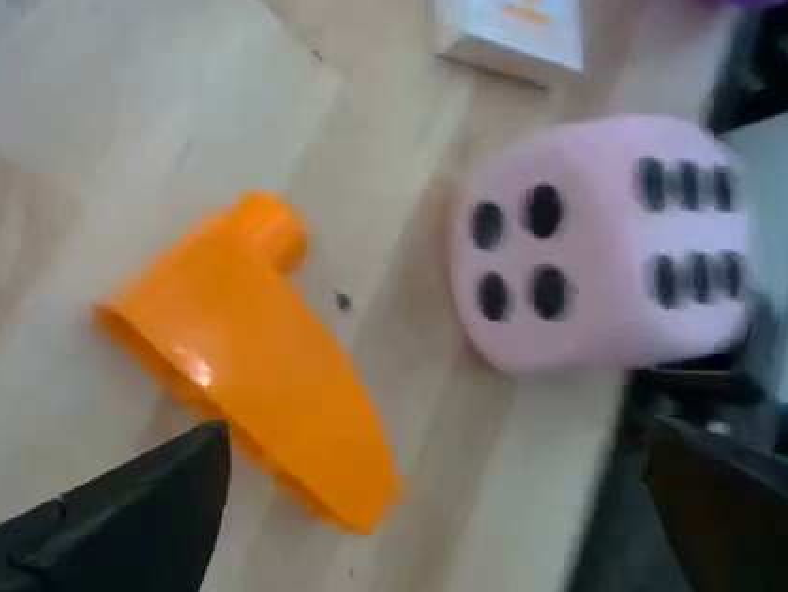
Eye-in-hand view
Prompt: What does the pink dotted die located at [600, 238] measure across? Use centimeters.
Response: The pink dotted die located at [600, 238]: about 9.9 centimeters.

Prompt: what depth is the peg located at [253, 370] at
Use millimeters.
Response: Roughly 156 millimeters.

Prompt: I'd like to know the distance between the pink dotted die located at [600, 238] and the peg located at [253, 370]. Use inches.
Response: 4.1 inches or so.

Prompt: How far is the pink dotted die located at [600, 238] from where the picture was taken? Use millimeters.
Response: I'd say 177 millimeters.

